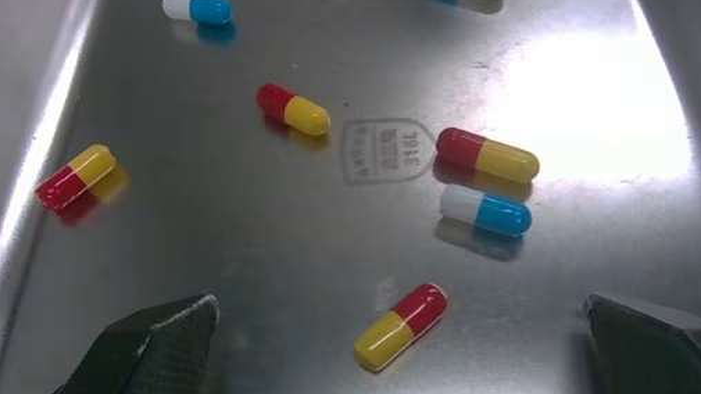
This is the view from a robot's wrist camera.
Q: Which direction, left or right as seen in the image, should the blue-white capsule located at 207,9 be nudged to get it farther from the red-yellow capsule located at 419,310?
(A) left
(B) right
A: (A) left
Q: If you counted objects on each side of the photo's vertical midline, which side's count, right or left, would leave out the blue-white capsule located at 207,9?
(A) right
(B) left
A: (A) right
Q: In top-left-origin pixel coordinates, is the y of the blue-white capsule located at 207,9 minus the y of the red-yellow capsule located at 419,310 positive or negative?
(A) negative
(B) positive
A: (A) negative
